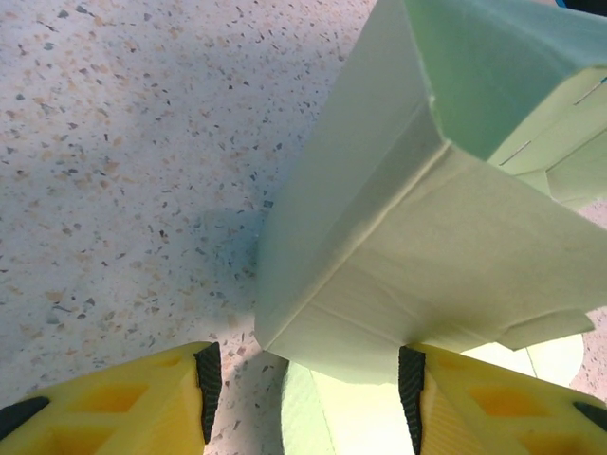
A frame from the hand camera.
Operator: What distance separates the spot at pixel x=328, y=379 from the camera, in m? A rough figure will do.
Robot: 0.15 meters
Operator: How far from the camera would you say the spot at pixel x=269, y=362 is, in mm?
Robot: 139 millimeters
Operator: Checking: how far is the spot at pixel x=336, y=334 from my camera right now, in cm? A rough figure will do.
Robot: 9 centimeters
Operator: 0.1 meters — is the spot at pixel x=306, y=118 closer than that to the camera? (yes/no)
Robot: No
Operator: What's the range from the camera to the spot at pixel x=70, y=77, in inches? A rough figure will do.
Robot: 5 inches
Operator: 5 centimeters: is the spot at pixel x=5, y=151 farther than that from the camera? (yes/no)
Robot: Yes
